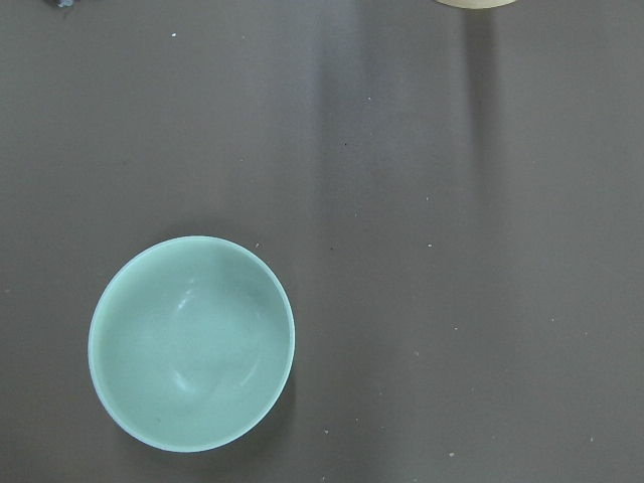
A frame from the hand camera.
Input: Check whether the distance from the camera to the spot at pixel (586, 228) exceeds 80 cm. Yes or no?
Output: No.
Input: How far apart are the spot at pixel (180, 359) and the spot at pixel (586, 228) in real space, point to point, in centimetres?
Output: About 31.8 cm.
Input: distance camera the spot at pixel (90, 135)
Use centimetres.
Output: About 39.4 cm.
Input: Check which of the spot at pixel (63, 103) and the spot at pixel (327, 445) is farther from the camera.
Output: The spot at pixel (63, 103).
